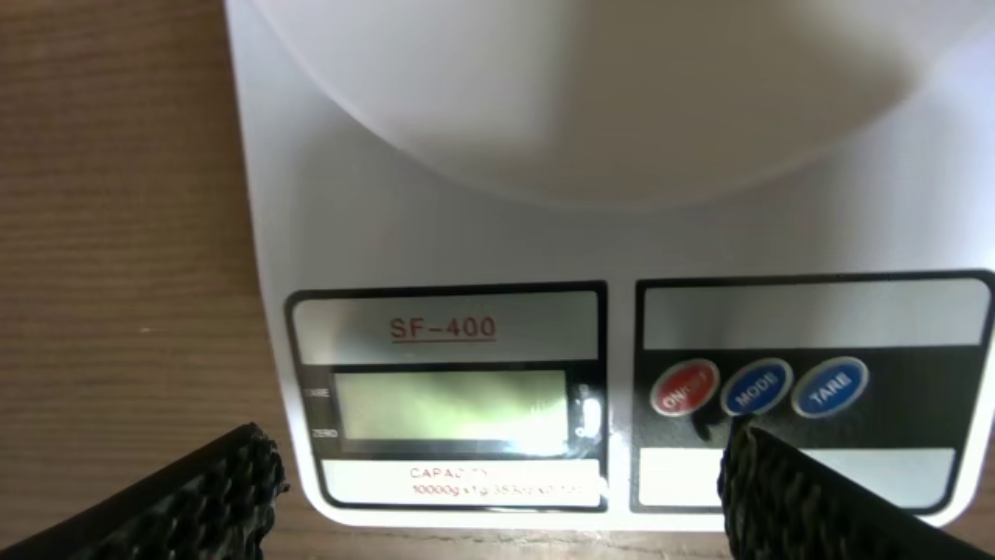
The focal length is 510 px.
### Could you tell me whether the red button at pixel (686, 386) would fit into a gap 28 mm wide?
Yes.

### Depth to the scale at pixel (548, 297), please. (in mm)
About 102 mm.

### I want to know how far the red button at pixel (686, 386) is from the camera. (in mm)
Around 105 mm.

